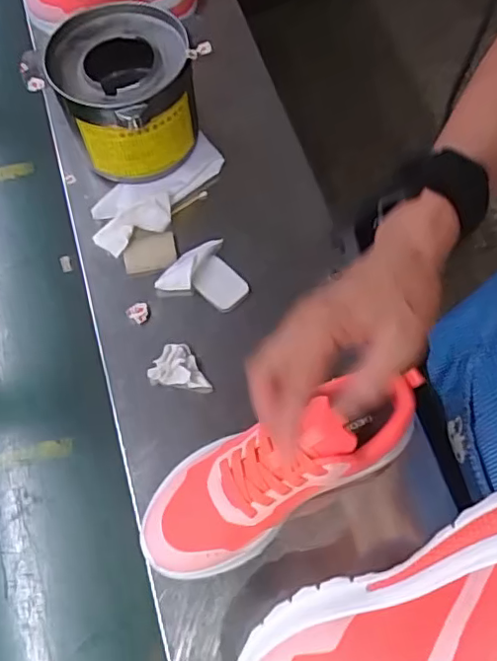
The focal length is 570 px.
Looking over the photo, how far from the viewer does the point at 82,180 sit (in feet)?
2.087

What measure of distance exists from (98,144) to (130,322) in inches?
7.23

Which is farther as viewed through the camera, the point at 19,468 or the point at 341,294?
the point at 19,468

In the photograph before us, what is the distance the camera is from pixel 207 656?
44.0 cm

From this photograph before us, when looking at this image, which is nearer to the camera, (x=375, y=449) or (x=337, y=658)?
(x=337, y=658)

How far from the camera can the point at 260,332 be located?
0.556m

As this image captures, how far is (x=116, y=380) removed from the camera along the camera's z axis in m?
0.536

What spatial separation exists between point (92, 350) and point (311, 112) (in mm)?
1214

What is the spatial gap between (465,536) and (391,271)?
6.47 inches

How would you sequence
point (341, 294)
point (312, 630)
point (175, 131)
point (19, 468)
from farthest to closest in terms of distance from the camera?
1. point (175, 131)
2. point (19, 468)
3. point (312, 630)
4. point (341, 294)

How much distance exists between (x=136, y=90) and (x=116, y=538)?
0.422 m

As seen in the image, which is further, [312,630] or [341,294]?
[312,630]

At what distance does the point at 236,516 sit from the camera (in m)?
0.424

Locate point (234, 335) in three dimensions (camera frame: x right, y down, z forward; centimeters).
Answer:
(-1.4, 0.6, 55.9)

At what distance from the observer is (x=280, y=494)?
0.412m

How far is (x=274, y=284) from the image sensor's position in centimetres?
57.9

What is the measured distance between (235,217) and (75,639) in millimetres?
430

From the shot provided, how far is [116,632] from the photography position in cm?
46.9

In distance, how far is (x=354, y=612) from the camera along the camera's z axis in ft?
1.145

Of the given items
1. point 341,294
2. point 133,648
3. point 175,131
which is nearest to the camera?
point 341,294

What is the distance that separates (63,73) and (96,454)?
370mm

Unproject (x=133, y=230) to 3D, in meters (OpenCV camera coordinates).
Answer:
(-0.120, -0.104, 0.598)

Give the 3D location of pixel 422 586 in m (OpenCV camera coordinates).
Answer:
(0.104, 0.154, 0.337)
